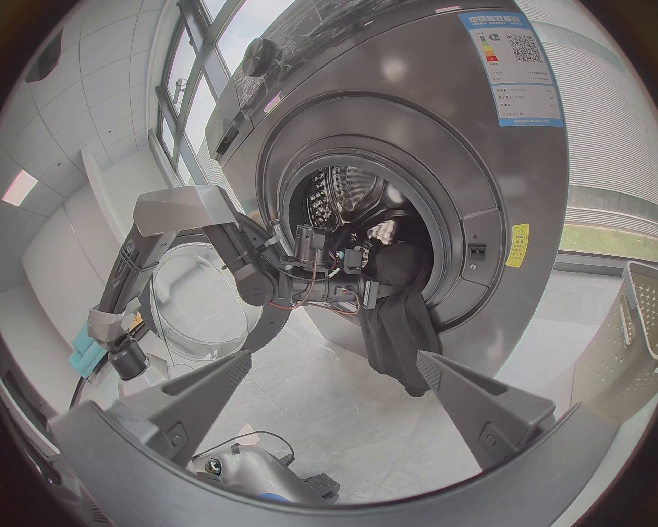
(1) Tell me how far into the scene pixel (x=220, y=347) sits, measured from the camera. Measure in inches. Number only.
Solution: 16.9
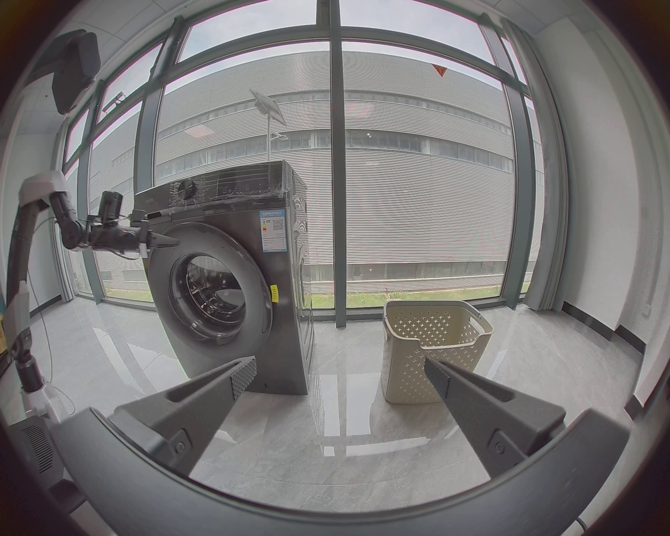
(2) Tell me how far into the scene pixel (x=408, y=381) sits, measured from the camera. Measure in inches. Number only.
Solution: 21.3
